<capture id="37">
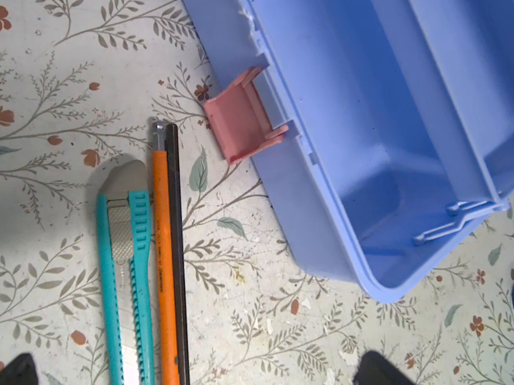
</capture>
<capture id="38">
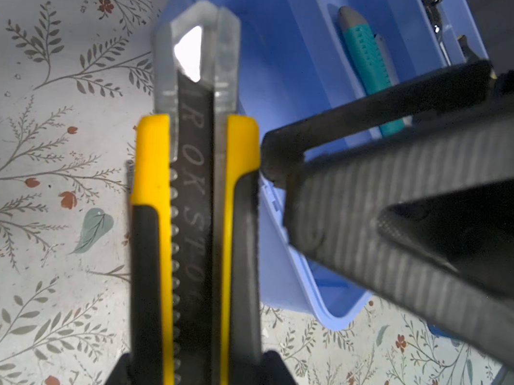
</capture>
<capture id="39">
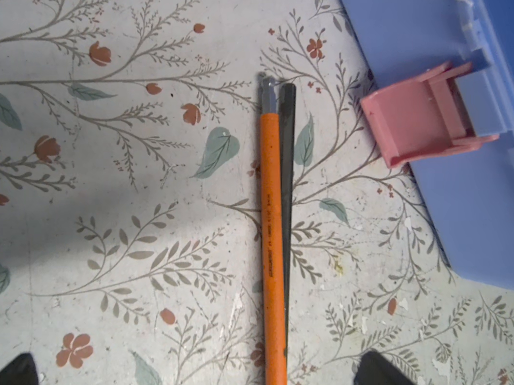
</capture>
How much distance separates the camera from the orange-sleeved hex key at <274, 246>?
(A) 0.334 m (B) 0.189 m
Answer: (B)
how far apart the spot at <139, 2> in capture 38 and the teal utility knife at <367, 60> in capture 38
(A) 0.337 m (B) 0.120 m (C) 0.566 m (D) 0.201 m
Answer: (D)
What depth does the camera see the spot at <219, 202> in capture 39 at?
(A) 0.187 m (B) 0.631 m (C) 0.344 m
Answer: (A)
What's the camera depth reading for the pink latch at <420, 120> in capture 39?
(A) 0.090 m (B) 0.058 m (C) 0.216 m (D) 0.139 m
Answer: (C)
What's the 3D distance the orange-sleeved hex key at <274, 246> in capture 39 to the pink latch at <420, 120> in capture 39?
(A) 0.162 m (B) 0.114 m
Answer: (B)
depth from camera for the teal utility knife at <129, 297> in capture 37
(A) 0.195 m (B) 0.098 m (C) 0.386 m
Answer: (A)
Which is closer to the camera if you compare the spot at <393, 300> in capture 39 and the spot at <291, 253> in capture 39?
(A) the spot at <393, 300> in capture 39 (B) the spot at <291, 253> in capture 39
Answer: (B)
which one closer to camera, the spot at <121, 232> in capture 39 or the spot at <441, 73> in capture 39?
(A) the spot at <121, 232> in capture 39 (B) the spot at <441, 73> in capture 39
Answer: (A)
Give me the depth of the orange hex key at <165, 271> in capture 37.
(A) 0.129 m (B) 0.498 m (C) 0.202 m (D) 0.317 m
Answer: (C)
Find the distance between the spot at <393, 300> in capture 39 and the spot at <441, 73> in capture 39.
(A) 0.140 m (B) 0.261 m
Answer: (A)
